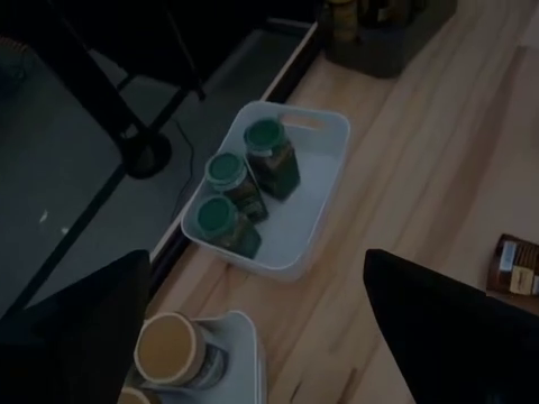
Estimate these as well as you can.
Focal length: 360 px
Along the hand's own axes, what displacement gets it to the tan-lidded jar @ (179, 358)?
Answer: 5.1 centimeters left; 16.5 centimeters down; 14.0 centimeters forward
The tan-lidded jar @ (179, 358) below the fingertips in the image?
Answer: Yes
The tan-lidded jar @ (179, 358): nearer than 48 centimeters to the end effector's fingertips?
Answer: Yes
